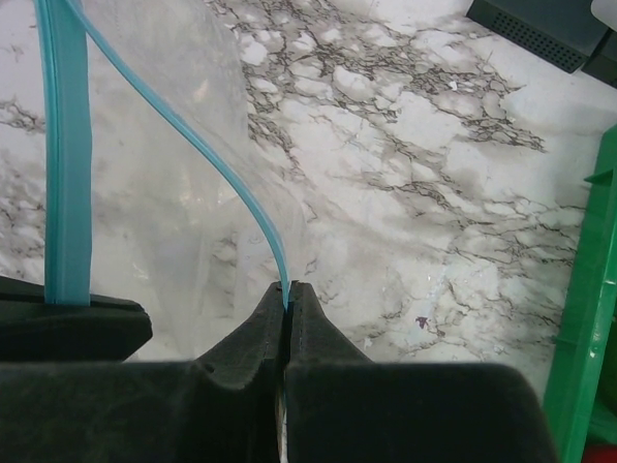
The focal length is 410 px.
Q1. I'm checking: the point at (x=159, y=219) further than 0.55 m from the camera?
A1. No

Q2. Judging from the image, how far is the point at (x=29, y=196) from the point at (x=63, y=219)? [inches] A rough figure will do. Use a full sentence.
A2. The real-world distance between the point at (x=29, y=196) and the point at (x=63, y=219) is approximately 12 in.

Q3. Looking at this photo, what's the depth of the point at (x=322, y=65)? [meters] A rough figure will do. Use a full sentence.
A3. The estimated depth of the point at (x=322, y=65) from the camera is 0.35 m.

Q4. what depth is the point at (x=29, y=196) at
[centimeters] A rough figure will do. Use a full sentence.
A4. From the lens, the point at (x=29, y=196) is about 35 cm away.

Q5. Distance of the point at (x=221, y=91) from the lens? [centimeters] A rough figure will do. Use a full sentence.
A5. Measured from the camera, the point at (x=221, y=91) is 35 cm away.

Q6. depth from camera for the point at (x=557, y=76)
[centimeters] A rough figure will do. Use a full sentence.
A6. Looking through the camera, the point at (x=557, y=76) is about 33 cm away.

